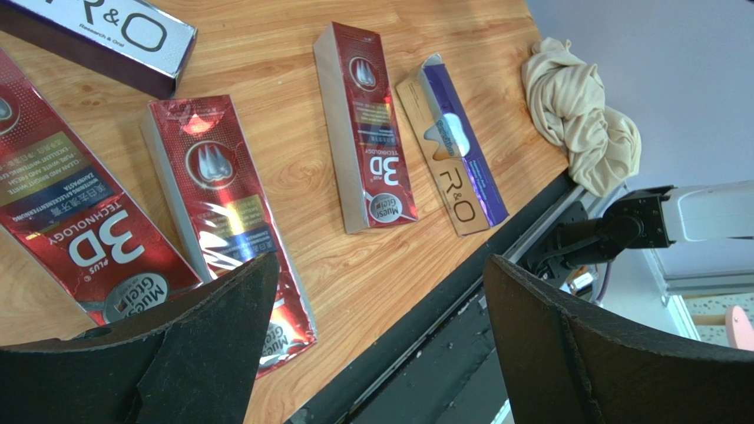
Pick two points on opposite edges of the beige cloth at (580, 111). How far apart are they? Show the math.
Real size ~ 10.8 cm
Edge pixels: (544, 136), (604, 96)
Size in pixels = sqrt((604 - 544)**2 + (136 - 96)**2) = 72 px
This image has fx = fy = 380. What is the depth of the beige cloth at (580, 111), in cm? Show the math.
Depth = focal length * real size / size in pixels = 380 * 10.8 / 72 = 57.0 cm
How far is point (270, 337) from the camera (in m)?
0.26
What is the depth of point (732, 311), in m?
1.03
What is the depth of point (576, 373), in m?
0.08
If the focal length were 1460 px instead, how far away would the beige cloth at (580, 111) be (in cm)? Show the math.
Depth = focal length * real size / size in pixels = 1460 * 10.8 / 72 = 219.0 cm
